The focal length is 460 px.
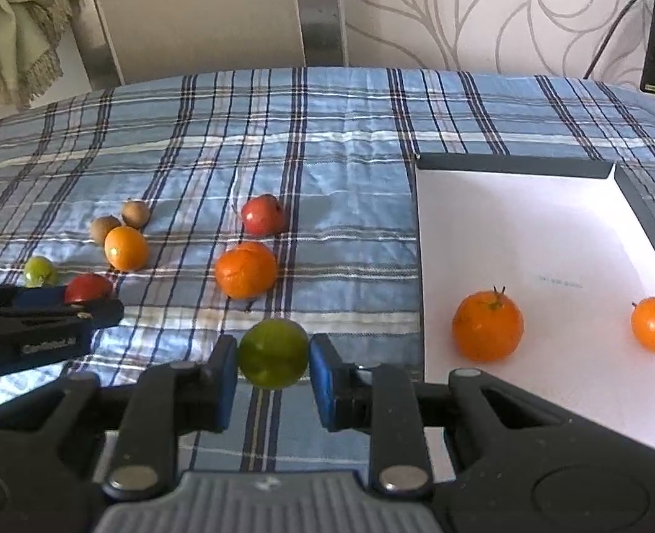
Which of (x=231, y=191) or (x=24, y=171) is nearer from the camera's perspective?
(x=231, y=191)

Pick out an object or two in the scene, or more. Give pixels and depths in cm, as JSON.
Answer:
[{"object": "red fruit", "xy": [88, 287], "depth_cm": 26.3}, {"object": "green fruit", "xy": [272, 352], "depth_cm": 14.5}, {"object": "grey box", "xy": [523, 224], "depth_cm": 32.1}]

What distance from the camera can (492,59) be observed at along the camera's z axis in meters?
0.609

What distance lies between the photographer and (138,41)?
56.4 cm

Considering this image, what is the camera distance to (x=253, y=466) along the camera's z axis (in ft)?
0.688

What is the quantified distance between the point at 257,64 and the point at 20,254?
16.06 inches

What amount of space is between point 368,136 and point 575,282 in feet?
0.789

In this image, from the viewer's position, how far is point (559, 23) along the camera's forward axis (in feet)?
1.808

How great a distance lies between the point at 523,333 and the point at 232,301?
0.181m

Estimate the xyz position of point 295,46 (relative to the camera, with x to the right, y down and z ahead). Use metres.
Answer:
(-0.038, -0.294, 0.568)

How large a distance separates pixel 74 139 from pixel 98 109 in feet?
0.152

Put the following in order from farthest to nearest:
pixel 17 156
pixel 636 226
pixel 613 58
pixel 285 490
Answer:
pixel 613 58 → pixel 17 156 → pixel 636 226 → pixel 285 490

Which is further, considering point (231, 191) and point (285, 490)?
point (231, 191)

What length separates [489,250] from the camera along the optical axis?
1.009 feet

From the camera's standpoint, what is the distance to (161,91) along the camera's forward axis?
1.571 ft

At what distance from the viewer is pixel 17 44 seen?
461 mm

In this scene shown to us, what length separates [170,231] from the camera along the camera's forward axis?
0.350m

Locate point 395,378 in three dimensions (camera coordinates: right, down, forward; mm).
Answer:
(15, 24, 95)
